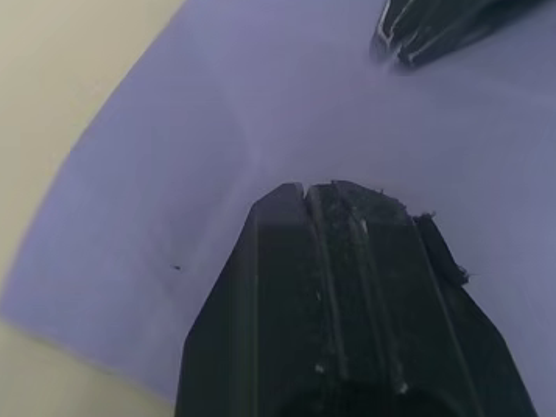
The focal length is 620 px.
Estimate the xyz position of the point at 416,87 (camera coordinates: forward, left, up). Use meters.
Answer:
(0.100, -0.023, 0.020)

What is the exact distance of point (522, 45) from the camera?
98 millimetres

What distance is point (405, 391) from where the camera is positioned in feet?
0.18

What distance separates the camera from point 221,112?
0.338 ft

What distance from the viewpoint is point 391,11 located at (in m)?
0.10

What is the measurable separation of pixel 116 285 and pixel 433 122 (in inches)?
2.16

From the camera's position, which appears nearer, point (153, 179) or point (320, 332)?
point (320, 332)

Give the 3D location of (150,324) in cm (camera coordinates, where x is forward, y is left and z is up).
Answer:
(8.7, 1.8, -1.6)

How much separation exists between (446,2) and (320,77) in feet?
0.08

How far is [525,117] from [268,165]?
41mm

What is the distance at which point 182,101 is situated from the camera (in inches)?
4.09

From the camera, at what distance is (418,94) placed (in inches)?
3.92

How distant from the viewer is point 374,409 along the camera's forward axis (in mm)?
57

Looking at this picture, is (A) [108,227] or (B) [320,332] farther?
(A) [108,227]

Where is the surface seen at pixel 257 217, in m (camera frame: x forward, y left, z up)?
(0.077, 0.003, -0.001)

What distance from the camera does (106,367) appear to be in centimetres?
8.7

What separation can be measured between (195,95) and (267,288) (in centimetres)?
5.1

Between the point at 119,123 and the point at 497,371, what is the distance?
70 millimetres

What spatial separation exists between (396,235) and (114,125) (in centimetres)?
5.4

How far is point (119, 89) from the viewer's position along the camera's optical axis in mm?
108
